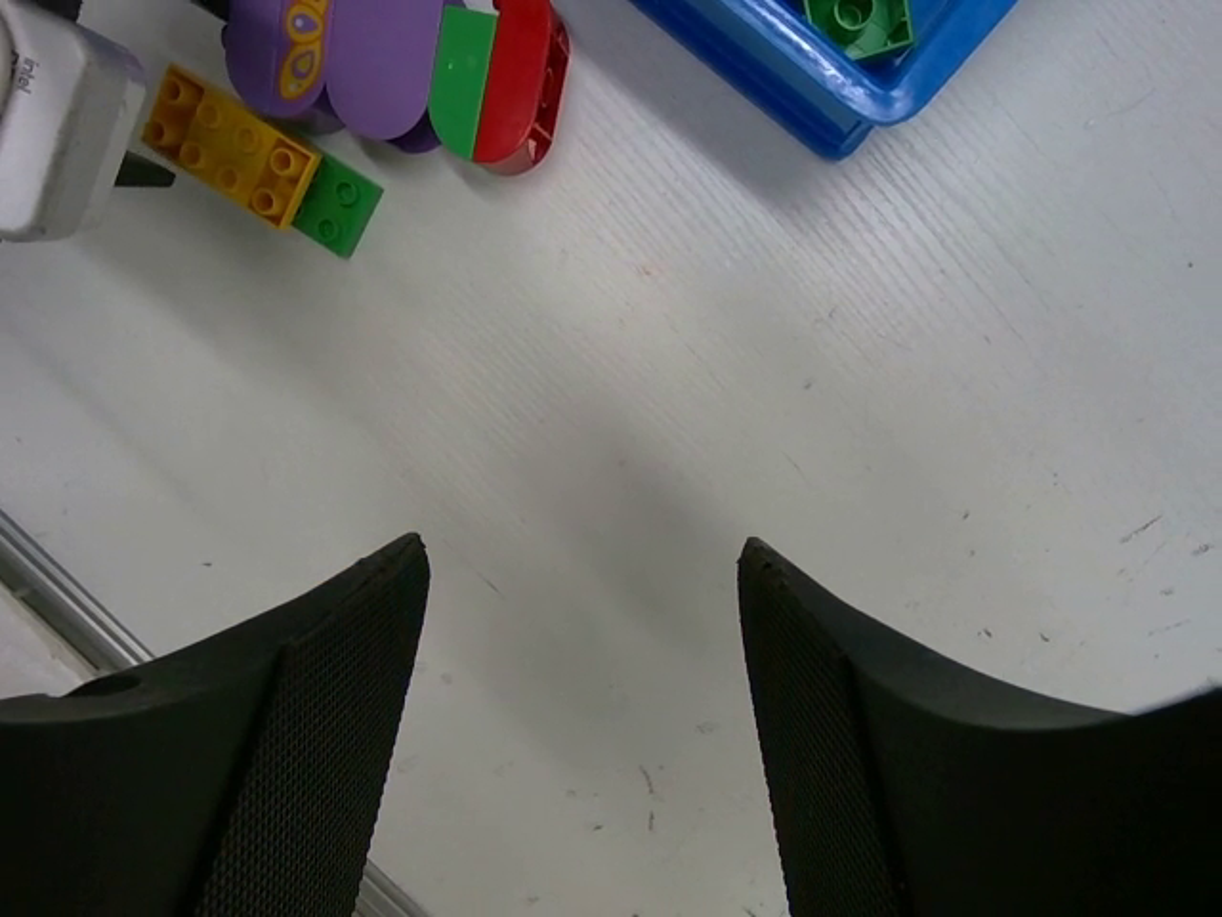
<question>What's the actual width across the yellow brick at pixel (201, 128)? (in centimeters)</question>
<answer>It measures about 3.2 centimeters.</answer>
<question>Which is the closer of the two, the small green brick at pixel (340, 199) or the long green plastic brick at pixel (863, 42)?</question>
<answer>The closer one is the long green plastic brick.</answer>
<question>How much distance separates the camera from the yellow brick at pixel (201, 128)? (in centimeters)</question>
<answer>I'd estimate 27.4 centimeters.</answer>
